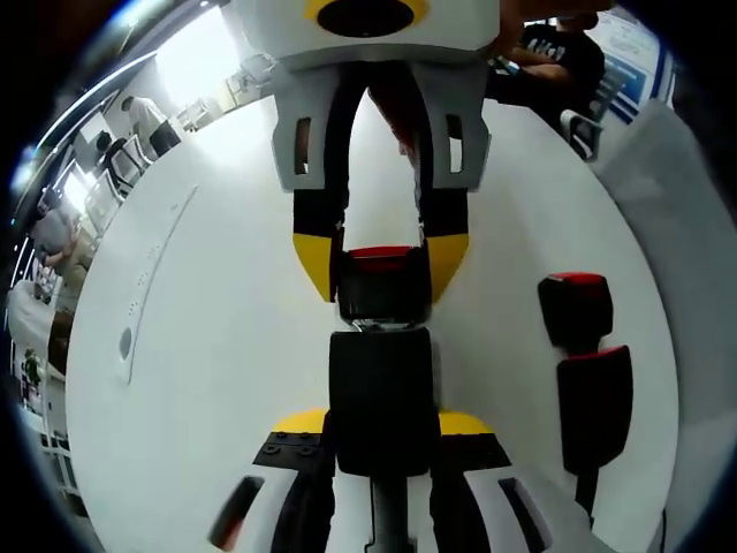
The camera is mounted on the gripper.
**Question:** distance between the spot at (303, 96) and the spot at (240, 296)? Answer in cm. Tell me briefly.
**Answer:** About 13.8 centimeters apart.

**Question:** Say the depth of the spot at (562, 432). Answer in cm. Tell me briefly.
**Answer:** Maybe 9.8 centimeters.

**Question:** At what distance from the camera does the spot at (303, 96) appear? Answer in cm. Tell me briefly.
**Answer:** Roughly 7.9 centimeters.

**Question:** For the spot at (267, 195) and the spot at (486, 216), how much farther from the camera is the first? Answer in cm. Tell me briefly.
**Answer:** Around 3.6 centimeters, I think.

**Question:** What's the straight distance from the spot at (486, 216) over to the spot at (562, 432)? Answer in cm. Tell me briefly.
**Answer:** Roughly 16.1 centimeters.

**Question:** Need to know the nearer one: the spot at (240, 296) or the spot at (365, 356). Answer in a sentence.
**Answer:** That's the spot at (365, 356).

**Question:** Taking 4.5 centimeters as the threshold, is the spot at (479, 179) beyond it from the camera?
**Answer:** Yep.

